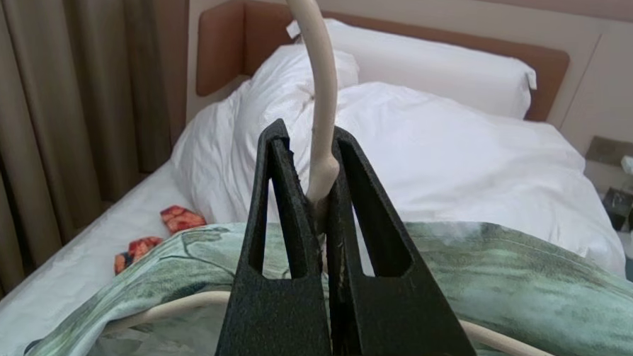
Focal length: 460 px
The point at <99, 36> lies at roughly 176.8 centimetres from the camera.
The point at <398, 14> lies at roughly 158.1 centimetres from the camera.
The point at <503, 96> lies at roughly 136.7 centimetres from the camera.
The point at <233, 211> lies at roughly 109.8 centimetres from the camera.
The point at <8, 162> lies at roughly 152.8 centimetres from the camera.
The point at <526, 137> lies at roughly 111.9 centimetres from the camera.
